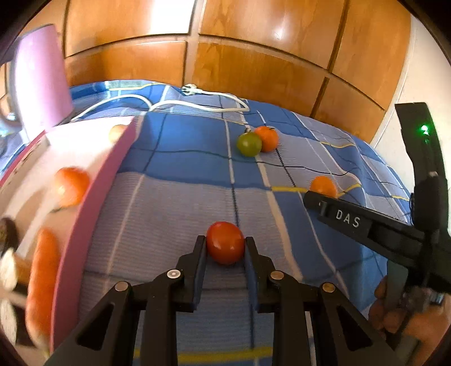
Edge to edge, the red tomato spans 1 inch.
